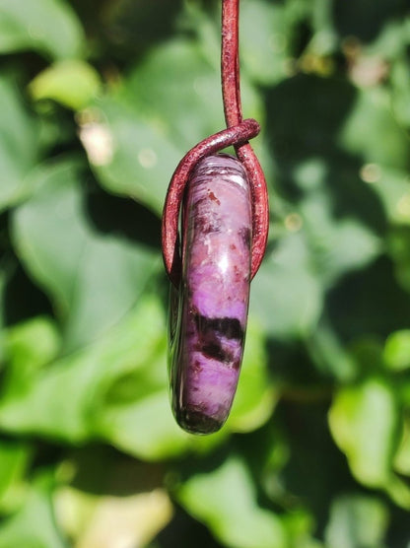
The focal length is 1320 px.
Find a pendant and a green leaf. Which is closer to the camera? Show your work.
Pendant: at (210, 294), depth: about 14.4 cm
Green leaf: at (78, 257), depth: about 27.5 cm
Depths: 14.4 < 27.5
Answer: pendant
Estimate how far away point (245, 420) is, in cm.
26.7
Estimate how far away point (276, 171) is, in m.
0.289
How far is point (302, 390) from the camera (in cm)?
28.4
